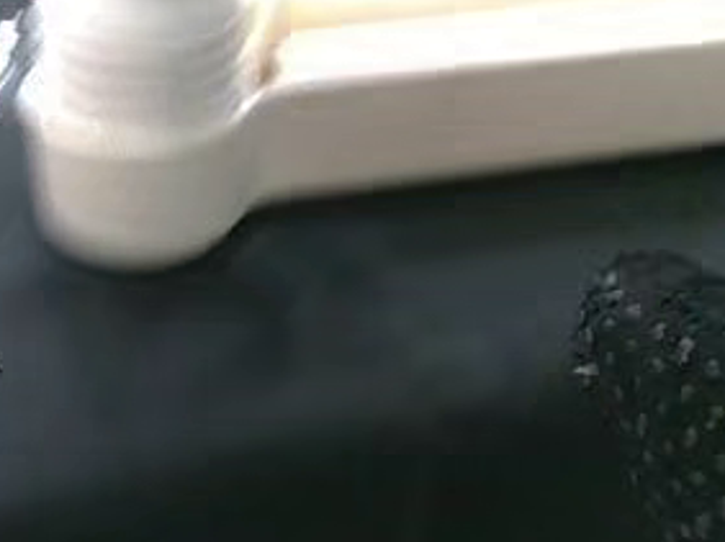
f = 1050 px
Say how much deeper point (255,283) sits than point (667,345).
Approximately 0.198 m.
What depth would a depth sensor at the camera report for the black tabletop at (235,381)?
I'd estimate 0.266 m.
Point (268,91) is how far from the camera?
It's 0.270 m away.
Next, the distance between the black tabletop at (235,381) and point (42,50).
Straight line: 0.095 m.
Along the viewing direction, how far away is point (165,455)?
Around 0.254 m.
